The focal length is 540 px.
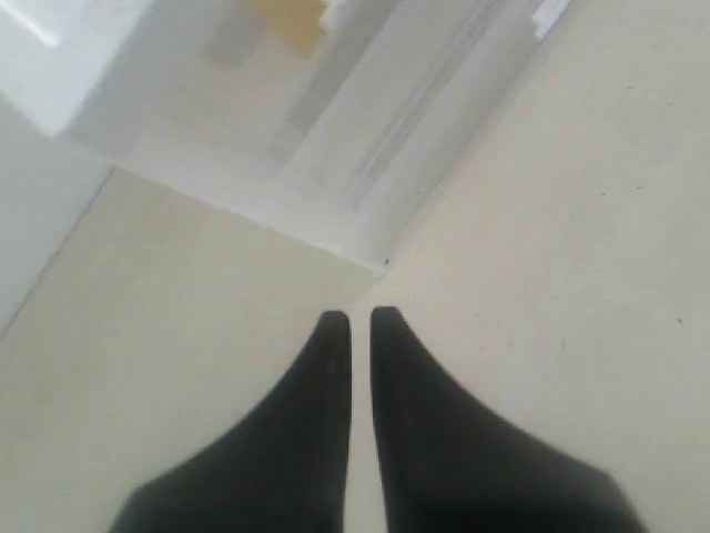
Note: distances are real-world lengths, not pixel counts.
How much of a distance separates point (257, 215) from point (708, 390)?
0.790ft

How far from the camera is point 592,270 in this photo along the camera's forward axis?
311 millimetres

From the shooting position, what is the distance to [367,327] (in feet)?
1.172

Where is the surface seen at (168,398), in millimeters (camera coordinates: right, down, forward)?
(-137, 116, 408)

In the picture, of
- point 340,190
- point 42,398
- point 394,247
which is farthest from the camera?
point 42,398

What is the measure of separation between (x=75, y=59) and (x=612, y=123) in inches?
11.23

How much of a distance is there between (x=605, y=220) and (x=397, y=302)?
0.132 meters

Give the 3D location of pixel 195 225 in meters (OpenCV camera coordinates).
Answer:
(-0.124, -0.013, 0.432)

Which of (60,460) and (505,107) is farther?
(60,460)

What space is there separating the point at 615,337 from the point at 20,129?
403 millimetres

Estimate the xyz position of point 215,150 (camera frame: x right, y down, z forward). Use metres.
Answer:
(-0.049, -0.033, 0.195)

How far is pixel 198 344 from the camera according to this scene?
40.8cm

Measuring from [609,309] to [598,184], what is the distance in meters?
0.072

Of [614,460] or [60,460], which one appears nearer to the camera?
[614,460]

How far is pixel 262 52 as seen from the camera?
0.197 meters

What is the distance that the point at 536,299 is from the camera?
32.0 cm

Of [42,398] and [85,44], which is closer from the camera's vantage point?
[85,44]

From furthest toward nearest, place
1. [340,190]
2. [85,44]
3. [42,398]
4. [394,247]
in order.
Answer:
[42,398] > [394,247] > [340,190] > [85,44]

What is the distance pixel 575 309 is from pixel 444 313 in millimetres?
75

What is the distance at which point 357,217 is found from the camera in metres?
0.316

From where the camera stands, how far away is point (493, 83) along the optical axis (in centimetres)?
34.2

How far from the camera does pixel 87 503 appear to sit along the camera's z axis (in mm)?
417

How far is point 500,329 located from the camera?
12.77 inches
